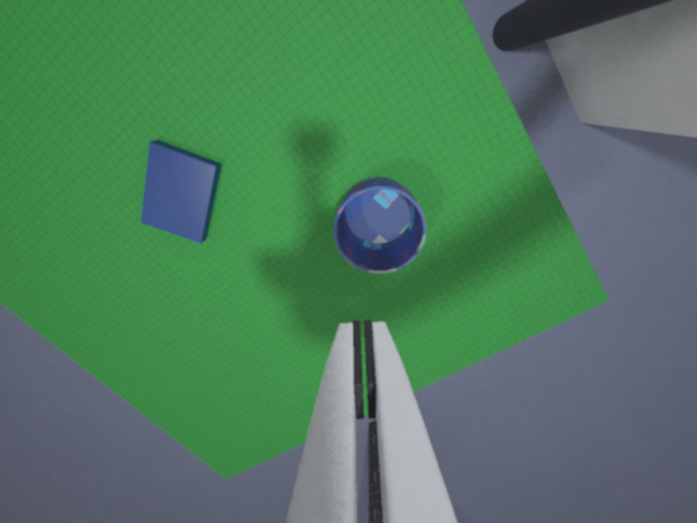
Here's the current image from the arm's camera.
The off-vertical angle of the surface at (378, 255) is 4 degrees.
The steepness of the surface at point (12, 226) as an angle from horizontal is 0 degrees.
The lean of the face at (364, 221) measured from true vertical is 90 degrees.
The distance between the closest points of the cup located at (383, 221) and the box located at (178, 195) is 150 mm.
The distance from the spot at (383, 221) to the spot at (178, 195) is 253 mm.
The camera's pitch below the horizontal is 64 degrees.
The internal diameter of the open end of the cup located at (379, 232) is 92 mm.
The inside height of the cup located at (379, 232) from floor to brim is 69 mm.
